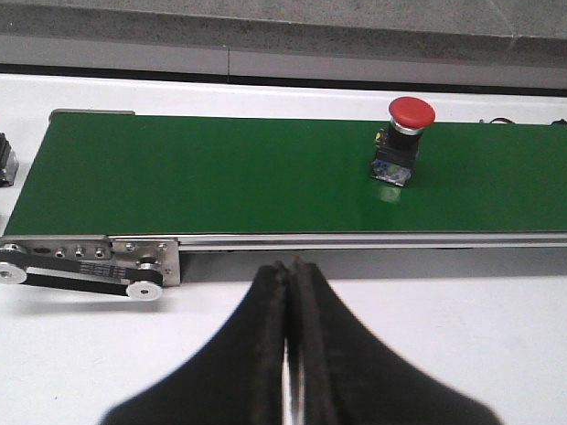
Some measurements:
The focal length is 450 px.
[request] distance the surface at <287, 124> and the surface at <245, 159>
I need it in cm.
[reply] Approximately 6.8 centimetres.
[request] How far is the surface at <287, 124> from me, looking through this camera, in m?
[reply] It's 0.451 metres away.
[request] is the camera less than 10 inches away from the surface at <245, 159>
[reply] no
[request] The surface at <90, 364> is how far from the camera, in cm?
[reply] That's 35.1 centimetres.
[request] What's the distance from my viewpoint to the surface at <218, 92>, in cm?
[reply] I'd say 59.0 centimetres.
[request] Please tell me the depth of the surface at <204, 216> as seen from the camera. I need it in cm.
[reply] That's 36.5 centimetres.
